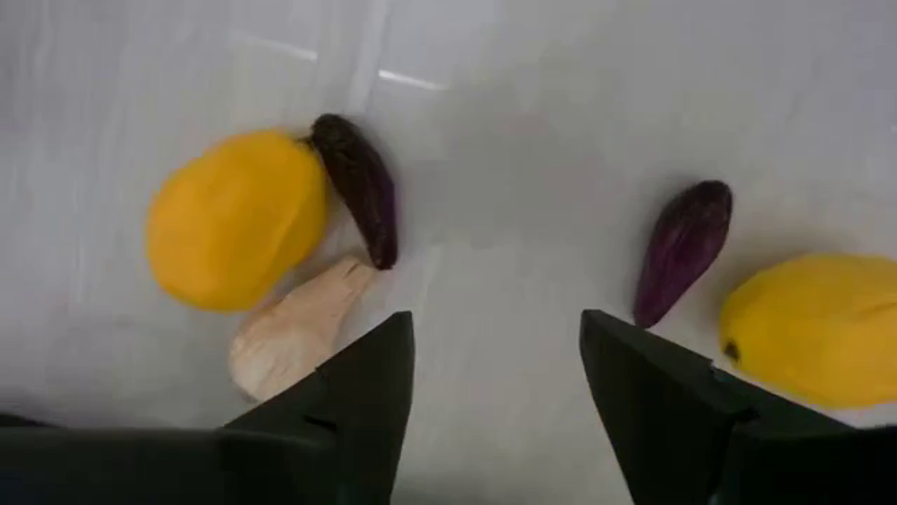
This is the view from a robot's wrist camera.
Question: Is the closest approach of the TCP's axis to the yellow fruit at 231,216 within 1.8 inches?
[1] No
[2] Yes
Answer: [1] No

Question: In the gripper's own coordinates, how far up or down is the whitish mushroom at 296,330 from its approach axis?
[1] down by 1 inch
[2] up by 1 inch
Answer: [1] down by 1 inch

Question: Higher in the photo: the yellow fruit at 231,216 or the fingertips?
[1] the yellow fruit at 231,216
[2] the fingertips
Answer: [1] the yellow fruit at 231,216

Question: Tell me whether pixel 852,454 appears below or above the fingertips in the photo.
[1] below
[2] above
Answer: [1] below

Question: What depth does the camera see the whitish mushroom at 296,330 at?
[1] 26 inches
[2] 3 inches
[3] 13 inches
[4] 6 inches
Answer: [4] 6 inches

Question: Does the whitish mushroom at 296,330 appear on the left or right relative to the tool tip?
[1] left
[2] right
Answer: [1] left

